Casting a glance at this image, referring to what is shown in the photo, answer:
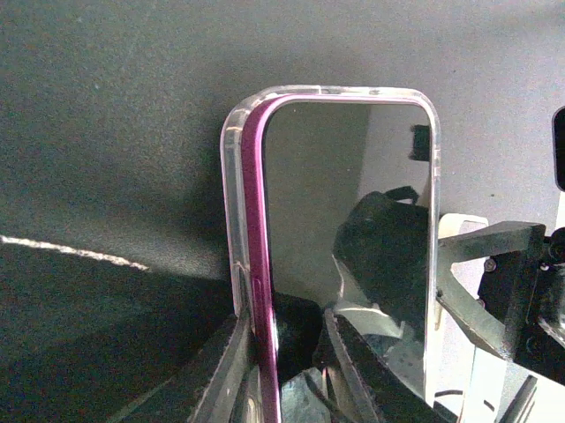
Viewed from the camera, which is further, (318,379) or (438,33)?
(438,33)

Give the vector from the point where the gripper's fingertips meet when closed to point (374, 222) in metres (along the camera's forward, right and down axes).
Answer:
(0.017, 0.029, -0.030)

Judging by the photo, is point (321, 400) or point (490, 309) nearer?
point (321, 400)

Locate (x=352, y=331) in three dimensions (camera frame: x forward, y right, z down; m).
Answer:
(0.079, 0.016, 0.027)

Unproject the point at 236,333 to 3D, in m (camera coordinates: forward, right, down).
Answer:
(0.079, -0.011, 0.027)

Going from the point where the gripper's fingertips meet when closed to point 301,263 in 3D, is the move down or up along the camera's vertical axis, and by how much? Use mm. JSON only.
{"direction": "up", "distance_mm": 20}

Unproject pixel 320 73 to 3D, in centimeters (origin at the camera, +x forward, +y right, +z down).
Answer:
(11.3, 1.2, -4.6)

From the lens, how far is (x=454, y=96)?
0.198m

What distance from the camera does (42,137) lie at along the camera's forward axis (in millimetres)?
62

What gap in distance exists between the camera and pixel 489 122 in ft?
0.828

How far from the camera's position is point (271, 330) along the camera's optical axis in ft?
0.295

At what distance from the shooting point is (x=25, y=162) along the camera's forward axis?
0.198ft

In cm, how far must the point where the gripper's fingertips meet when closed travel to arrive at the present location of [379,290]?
3.7

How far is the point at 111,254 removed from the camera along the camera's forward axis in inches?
2.86

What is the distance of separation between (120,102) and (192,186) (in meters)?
0.024

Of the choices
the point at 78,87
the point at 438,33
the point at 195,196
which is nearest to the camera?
the point at 78,87

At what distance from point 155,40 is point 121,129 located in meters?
0.021

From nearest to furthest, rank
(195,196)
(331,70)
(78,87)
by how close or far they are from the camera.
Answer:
(78,87) < (195,196) < (331,70)

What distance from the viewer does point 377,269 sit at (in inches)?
4.48

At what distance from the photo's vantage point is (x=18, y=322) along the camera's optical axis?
62mm

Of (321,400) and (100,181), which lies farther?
(321,400)

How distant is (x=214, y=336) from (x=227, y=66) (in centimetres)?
6.6

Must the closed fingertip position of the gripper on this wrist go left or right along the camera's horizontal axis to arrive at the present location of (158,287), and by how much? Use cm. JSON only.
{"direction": "left", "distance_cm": 3.0}

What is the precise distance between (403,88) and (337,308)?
0.337 ft

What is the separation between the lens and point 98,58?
0.067 meters

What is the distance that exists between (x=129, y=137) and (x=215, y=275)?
40 mm

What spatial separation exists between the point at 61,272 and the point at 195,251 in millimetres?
30
